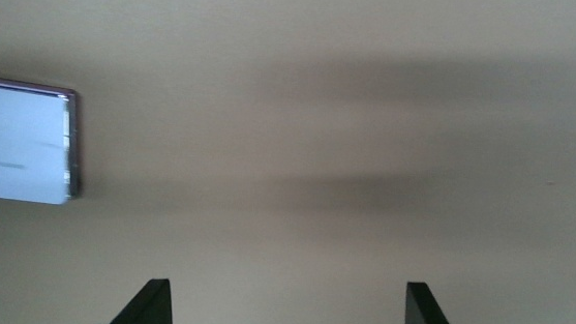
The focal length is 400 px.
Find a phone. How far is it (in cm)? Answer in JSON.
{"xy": [32, 157], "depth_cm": 27.8}
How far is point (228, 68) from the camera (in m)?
0.279
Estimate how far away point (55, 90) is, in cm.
27.3
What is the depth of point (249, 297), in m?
0.343
